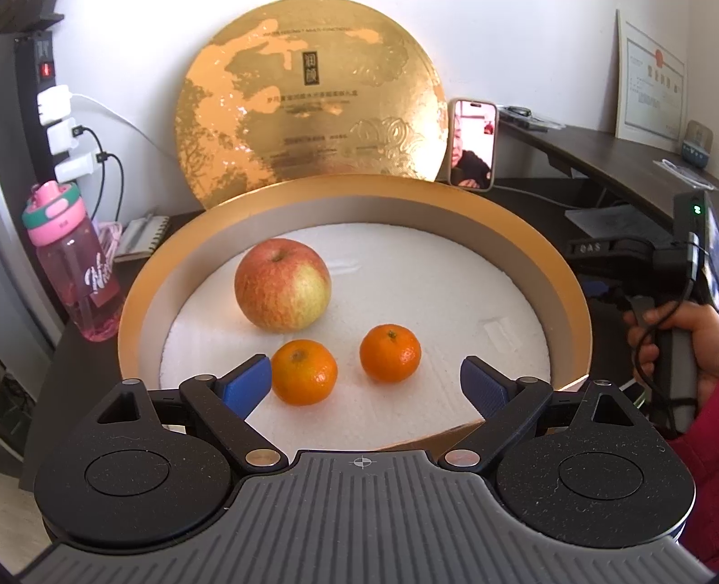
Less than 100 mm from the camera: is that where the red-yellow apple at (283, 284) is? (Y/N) N
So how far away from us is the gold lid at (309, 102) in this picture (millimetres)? 366 mm
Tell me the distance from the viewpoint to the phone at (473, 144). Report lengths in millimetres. 509 mm
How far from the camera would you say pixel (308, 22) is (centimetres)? 32.6 cm
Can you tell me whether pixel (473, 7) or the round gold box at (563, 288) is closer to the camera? The round gold box at (563, 288)
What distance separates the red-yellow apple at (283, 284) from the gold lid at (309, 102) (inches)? 10.2 in
